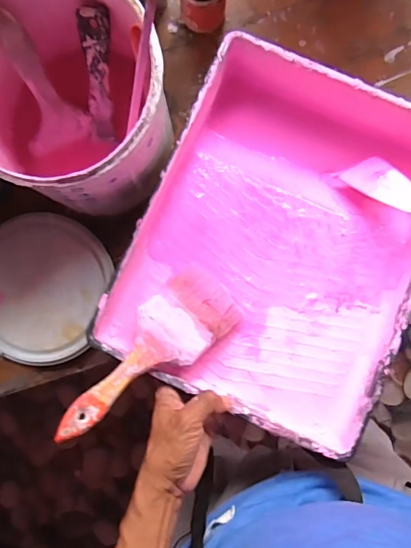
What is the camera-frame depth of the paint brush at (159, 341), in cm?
40.7
